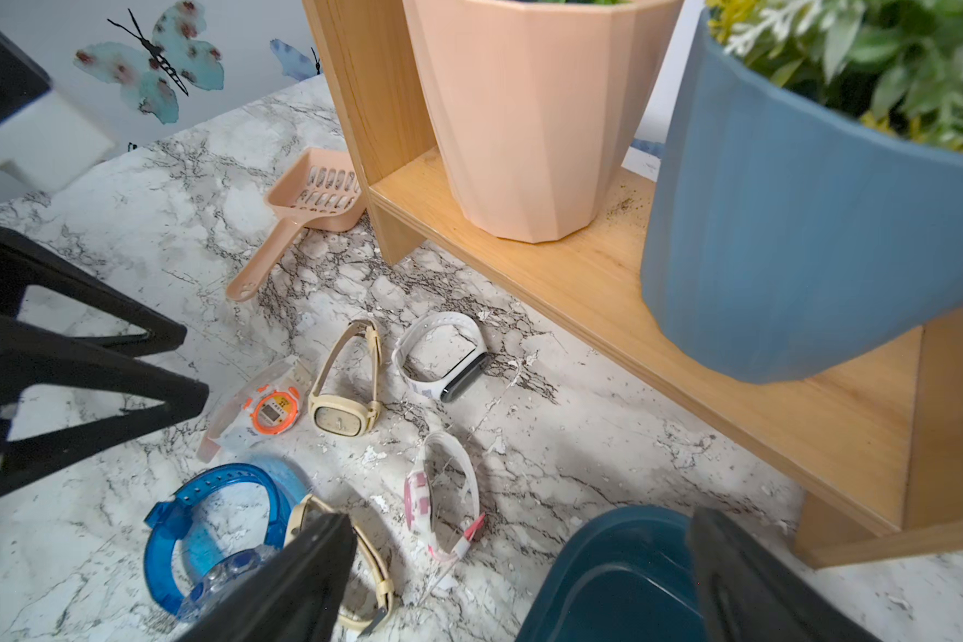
Prompt: If a vertical line through the gripper splits the frame and I delete the piece holding the blue watch, is it the left or right piece that gets deleted?
A. right
B. left
Response: B.

Prompt: To centre the blue watch by extending the frame, which side should I extend, left or right?
A. left
B. right
Response: A.

